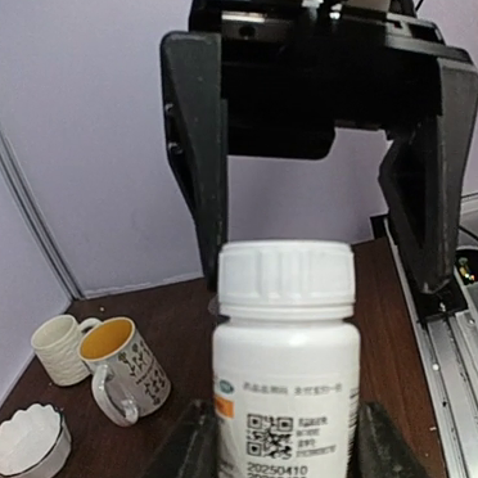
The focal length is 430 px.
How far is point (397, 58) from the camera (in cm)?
14.9
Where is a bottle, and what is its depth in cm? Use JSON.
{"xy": [287, 350], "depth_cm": 7.6}
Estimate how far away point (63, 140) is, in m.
0.813
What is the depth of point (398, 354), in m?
0.508
